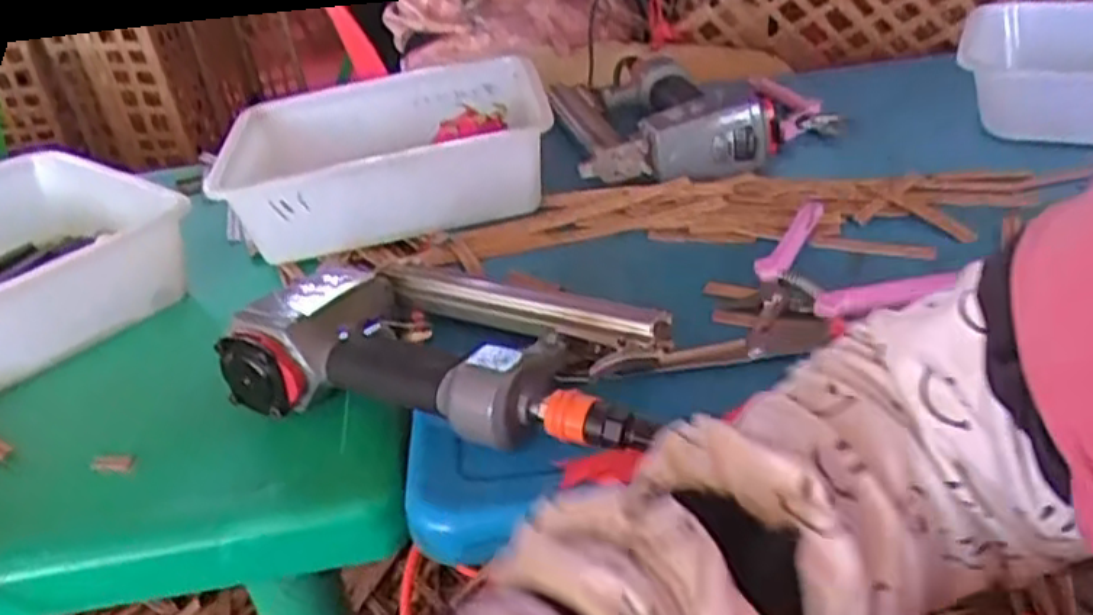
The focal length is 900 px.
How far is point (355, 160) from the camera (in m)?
0.725
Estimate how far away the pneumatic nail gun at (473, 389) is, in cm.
53.9
